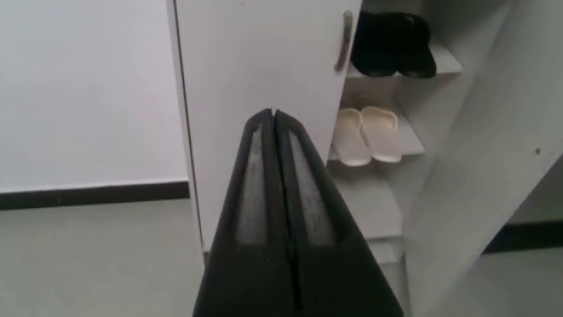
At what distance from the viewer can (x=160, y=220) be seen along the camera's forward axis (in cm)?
108.4

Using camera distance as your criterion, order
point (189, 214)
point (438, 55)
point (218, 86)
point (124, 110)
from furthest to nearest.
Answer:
1. point (189, 214)
2. point (124, 110)
3. point (438, 55)
4. point (218, 86)

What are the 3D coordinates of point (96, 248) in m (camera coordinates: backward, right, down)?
(-1.012, -0.487, 0.237)

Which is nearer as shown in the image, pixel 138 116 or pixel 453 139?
pixel 453 139

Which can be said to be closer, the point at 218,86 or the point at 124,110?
the point at 218,86

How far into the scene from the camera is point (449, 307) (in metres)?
1.031

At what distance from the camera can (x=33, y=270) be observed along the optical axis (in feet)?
3.145

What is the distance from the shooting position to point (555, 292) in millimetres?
1098

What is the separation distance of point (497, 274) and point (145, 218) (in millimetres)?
944

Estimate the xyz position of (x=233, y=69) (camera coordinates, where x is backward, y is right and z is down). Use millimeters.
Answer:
(-548, -69, -124)

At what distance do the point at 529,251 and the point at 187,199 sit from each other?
950 millimetres

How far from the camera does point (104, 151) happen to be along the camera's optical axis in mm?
974

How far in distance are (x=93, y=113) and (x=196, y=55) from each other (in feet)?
1.602

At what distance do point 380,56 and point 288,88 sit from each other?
0.204 metres

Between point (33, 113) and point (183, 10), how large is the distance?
593mm

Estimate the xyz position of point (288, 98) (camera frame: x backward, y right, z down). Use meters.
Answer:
(-0.607, 0.009, -0.091)

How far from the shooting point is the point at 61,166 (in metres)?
0.982

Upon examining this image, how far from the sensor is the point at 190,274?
3.283 feet

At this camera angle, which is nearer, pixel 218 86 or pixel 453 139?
pixel 218 86

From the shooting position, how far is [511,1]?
592mm

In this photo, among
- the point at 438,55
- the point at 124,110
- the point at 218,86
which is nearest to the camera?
the point at 218,86

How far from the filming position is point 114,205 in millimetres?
1101

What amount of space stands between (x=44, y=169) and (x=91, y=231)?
8.09 inches
